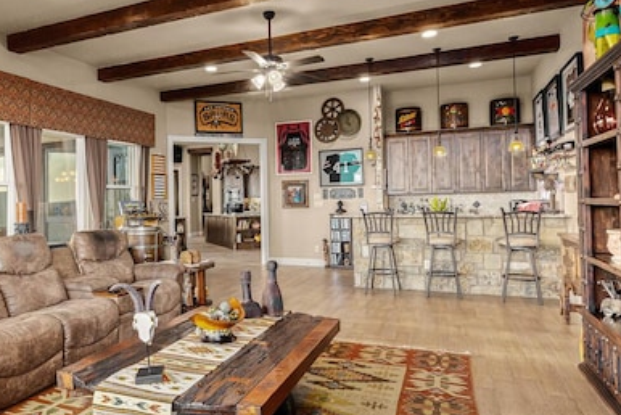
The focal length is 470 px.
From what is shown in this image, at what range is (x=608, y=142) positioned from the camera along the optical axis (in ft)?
10.4

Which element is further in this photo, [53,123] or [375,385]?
[53,123]

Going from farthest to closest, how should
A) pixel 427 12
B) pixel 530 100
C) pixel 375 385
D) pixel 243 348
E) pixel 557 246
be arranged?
pixel 530 100, pixel 557 246, pixel 427 12, pixel 375 385, pixel 243 348

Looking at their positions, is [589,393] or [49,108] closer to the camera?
[589,393]

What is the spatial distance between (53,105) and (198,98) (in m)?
2.87

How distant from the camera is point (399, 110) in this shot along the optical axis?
8409mm

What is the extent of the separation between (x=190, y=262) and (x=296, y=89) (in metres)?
4.24

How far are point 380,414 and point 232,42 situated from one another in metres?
4.34

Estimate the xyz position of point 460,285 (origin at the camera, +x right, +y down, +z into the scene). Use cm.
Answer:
(176, 93, 611)

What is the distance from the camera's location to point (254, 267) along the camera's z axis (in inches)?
321

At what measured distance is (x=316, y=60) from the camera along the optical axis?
479cm

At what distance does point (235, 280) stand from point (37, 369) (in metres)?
4.18

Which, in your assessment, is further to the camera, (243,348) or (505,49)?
(505,49)

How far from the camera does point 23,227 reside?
387 cm

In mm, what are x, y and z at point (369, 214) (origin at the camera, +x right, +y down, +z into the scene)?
(712, 84, 6295)

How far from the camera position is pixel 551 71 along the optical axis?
6.41 m

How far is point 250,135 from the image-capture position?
28.1 ft

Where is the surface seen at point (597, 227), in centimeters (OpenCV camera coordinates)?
(174, 12, 326)

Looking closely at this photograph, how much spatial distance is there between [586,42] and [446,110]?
500 cm

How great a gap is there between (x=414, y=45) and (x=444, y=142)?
8.19 feet

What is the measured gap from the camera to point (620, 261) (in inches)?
112

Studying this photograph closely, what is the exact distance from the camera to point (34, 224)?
482 centimetres

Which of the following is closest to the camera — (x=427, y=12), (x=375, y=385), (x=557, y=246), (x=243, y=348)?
(x=243, y=348)
